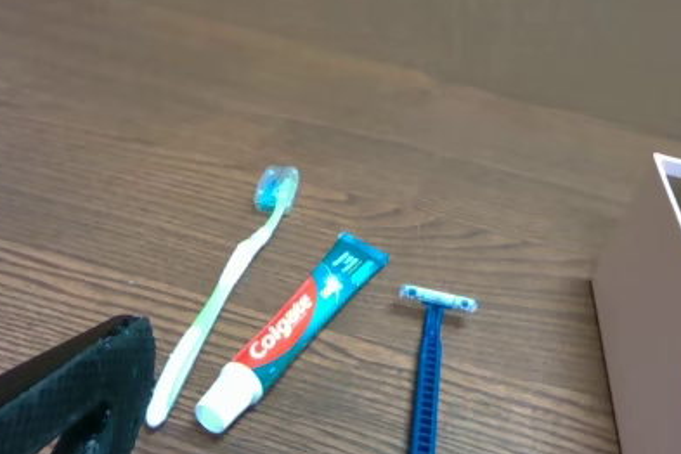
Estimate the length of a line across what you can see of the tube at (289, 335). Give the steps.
Physical span ≈ 2.0 cm
Edge pixels: (273, 320), (303, 348)
Apparent span = √((303 − 273)² + (348 − 320)²) = 41 px
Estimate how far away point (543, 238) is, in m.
0.412
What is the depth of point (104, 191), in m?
0.357
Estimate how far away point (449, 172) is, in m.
0.462
